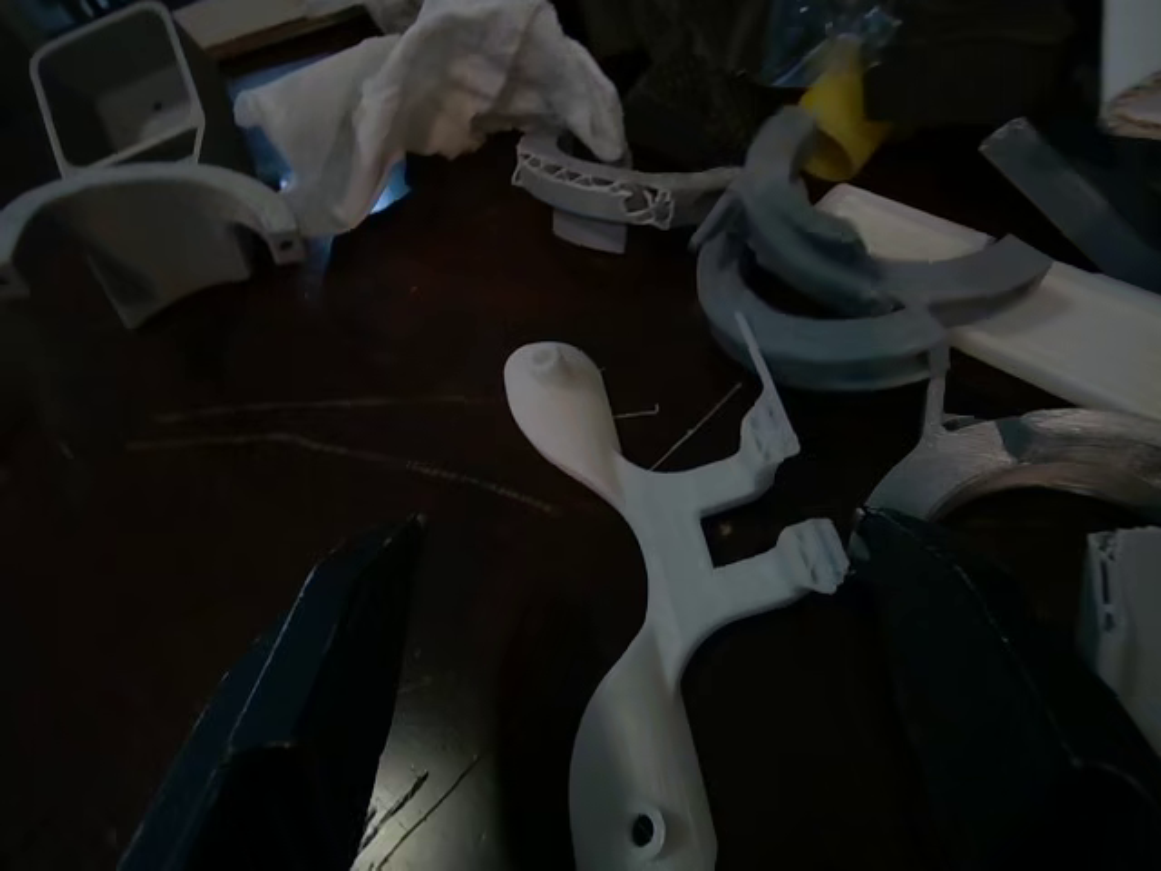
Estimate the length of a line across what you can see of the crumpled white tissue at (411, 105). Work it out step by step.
Real size ≈ 8.2 cm
Endpoints: (272, 143), (593, 57)
Size in the image = √((593 - 272)² + (143 - 57)²) = 332 px
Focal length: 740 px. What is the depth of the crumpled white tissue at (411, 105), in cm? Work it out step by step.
Depth = focal length × real size / size in the image = 740 × 8.2 / 332 = 18.3 cm
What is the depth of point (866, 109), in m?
0.15
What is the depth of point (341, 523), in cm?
14.7
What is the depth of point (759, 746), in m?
0.10
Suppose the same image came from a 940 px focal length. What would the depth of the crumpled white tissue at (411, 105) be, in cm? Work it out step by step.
Depth = focal length × real size / size in the image = 940 × 8.2 / 332 = 23.2 cm
